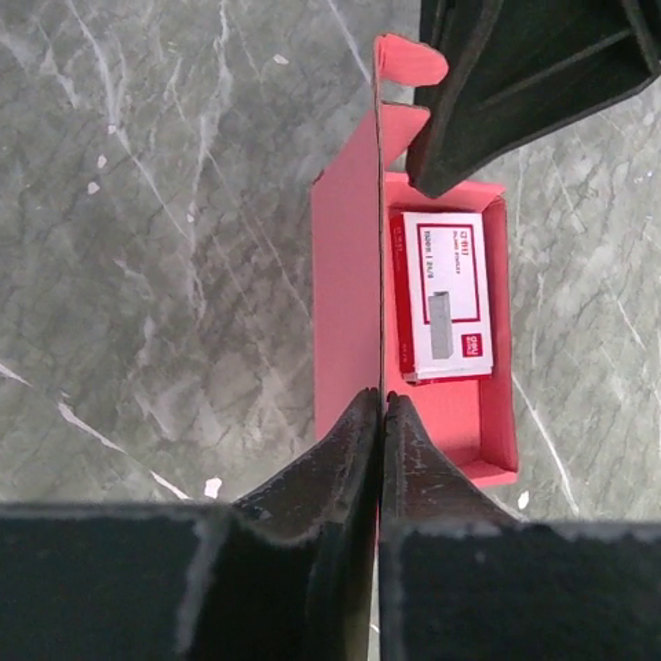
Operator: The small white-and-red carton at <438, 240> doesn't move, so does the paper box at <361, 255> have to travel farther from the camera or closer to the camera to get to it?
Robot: farther
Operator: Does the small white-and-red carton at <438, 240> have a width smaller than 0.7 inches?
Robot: no
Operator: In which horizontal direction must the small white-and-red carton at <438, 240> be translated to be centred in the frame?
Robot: left
